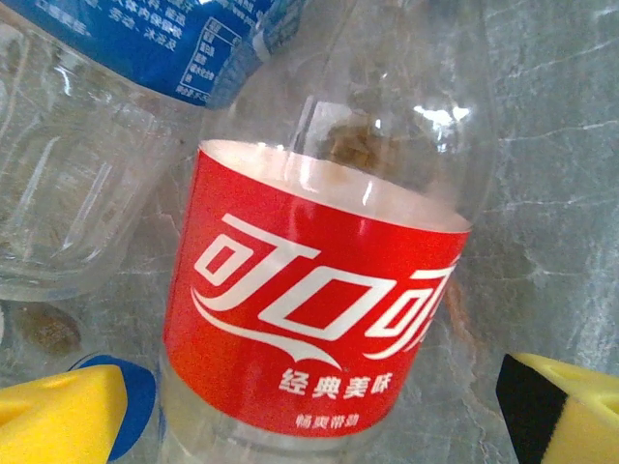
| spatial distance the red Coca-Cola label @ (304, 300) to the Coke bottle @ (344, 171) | 0.022m |
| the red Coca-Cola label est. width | 0.051m |
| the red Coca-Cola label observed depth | 0.061m |
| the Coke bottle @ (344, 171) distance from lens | 0.063m |
